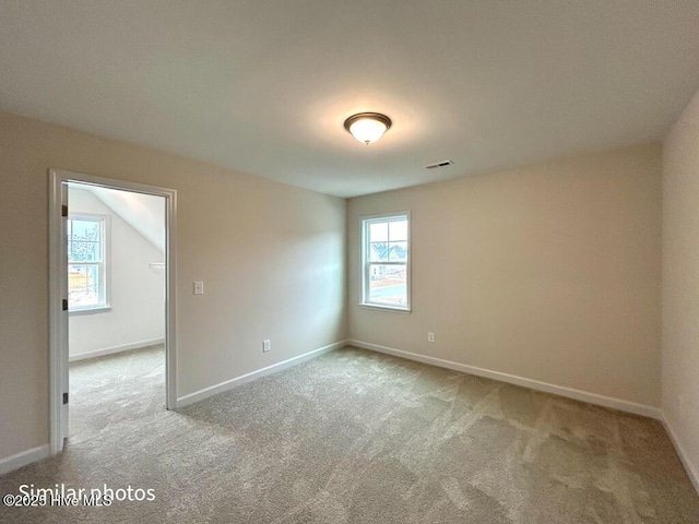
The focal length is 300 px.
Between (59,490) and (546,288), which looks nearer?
(59,490)

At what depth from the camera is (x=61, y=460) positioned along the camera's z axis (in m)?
2.09

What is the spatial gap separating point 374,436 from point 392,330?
209 centimetres

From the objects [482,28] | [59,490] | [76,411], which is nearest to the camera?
[482,28]

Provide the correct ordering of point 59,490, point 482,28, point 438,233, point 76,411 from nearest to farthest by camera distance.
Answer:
point 482,28
point 59,490
point 76,411
point 438,233

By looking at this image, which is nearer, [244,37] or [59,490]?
[244,37]

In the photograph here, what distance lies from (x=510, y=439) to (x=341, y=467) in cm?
133

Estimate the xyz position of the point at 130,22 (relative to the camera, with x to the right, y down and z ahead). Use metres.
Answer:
(-0.93, -1.02, 1.26)

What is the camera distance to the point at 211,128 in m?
2.29

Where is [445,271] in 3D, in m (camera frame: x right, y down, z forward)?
(1.24, 0.12, 3.86)

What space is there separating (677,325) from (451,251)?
205 centimetres

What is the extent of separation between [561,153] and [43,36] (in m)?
3.72

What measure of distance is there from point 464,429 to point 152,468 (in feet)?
7.56

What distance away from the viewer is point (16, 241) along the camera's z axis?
2.05 metres

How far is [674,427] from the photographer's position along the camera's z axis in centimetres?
225

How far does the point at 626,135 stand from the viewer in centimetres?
243

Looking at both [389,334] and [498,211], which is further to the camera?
[389,334]

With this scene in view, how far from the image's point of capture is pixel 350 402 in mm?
2928

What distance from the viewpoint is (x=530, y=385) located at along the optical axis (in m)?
3.22

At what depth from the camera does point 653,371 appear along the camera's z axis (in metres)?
2.61

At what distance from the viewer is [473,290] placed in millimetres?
3635

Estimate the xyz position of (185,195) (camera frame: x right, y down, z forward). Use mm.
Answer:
(-1603, -644, 2910)

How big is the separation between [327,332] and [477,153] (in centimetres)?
311
